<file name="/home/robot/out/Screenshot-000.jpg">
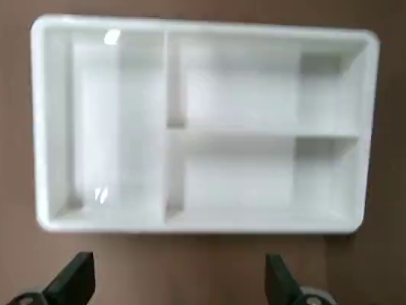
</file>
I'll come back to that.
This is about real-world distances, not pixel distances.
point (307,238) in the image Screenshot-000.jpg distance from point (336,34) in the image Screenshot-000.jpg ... 16.2 cm
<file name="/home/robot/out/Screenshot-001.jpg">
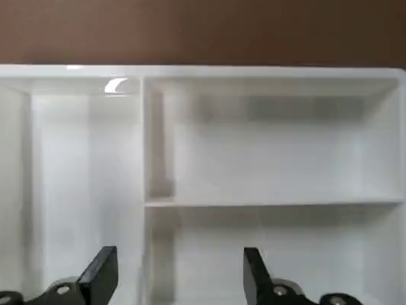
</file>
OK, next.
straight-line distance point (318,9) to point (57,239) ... 22.3 cm
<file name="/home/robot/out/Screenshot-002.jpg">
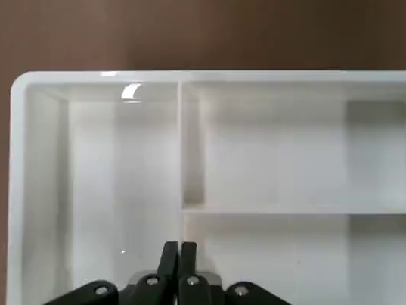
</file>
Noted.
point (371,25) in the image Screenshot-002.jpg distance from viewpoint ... 29.5 cm
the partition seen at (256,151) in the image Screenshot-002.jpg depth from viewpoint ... 21.2 cm
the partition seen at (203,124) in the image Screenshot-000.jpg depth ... 23.6 cm
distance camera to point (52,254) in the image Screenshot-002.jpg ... 19.4 cm
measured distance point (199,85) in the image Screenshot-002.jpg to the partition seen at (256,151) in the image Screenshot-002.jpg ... 6.3 cm
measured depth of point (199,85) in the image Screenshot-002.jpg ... 18.7 cm
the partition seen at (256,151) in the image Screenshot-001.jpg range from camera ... 18.8 cm
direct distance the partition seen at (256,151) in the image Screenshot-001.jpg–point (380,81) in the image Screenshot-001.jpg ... 7.9 cm
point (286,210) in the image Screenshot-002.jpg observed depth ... 20.5 cm
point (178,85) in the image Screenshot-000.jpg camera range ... 23.2 cm
